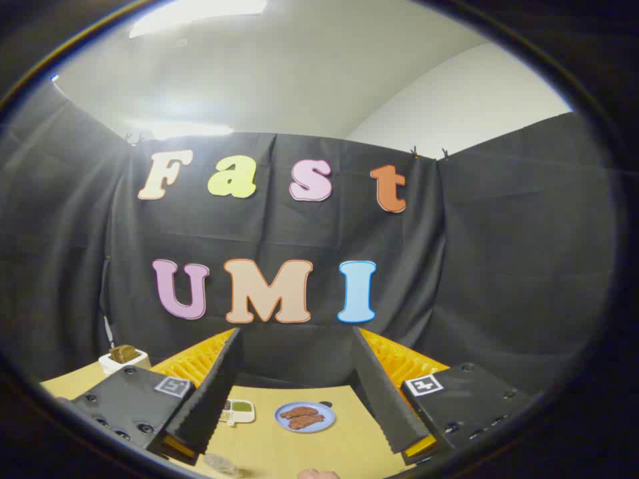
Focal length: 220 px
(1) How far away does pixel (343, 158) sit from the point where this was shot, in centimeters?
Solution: It's about 104.6 centimeters away.
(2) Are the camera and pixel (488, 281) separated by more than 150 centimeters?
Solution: nope
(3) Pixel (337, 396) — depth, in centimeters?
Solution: It's 63.5 centimeters away.
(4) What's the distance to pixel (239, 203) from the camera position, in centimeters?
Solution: Depth: 91.0 centimeters.
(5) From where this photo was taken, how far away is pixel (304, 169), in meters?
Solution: It's 0.991 meters away.
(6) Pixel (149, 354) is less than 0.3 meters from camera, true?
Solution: nope
